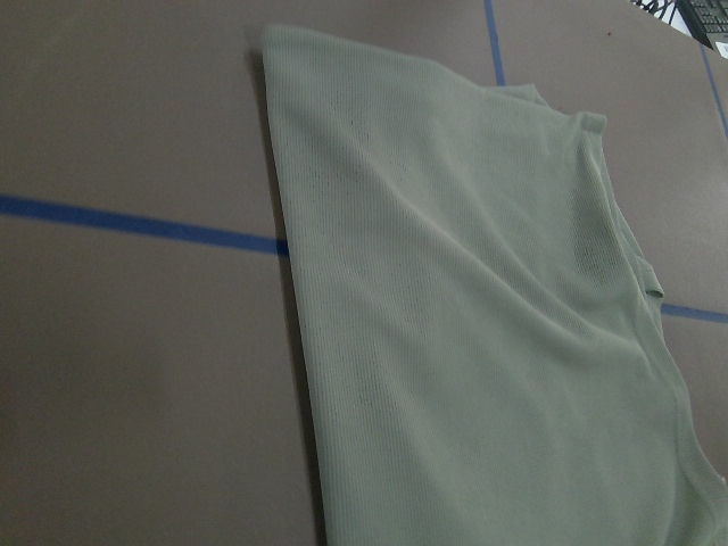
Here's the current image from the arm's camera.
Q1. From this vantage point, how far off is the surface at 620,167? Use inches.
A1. 20.1 in

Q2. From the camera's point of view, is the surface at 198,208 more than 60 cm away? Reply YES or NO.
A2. NO

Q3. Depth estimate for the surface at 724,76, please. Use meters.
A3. 0.717 m

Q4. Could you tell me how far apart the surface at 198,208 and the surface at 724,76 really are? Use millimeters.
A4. 762 mm

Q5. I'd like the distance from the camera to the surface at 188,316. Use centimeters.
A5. 26.0 cm

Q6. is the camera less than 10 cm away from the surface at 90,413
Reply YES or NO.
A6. NO

